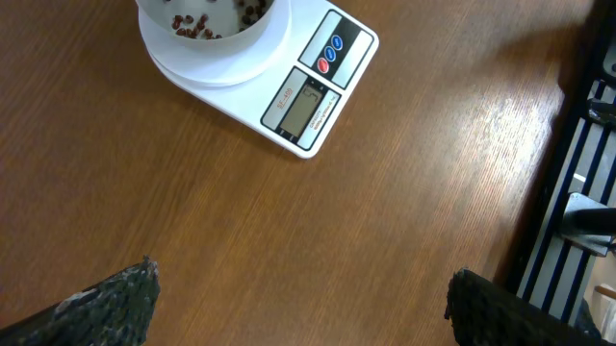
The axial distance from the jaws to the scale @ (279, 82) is 9.5 inches.
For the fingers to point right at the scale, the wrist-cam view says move up.
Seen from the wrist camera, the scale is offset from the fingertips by 1.1 inches left.
